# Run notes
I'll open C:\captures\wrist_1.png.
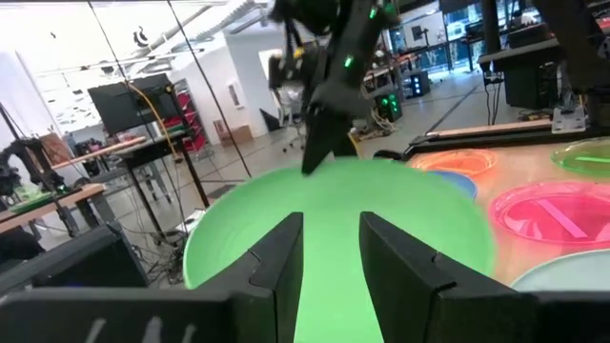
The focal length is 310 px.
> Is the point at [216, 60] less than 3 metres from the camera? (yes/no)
no
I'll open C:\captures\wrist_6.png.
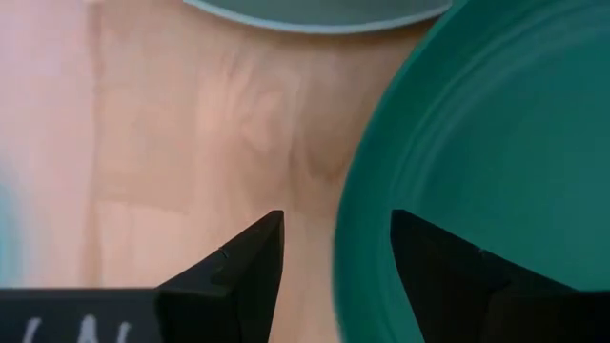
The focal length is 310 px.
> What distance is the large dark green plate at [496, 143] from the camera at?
0.13 metres
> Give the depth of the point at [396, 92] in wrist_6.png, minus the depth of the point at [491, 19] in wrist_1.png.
-0.98 metres
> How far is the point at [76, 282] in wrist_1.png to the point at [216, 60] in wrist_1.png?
4.93 metres
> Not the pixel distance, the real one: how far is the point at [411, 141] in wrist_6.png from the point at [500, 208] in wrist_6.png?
0.05 metres
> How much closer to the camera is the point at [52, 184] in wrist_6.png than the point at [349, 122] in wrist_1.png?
0.19 metres
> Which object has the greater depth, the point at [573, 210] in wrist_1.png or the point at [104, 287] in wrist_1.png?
the point at [104, 287] in wrist_1.png
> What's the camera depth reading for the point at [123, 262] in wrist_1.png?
2.29 metres
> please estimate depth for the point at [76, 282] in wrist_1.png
2.07 metres
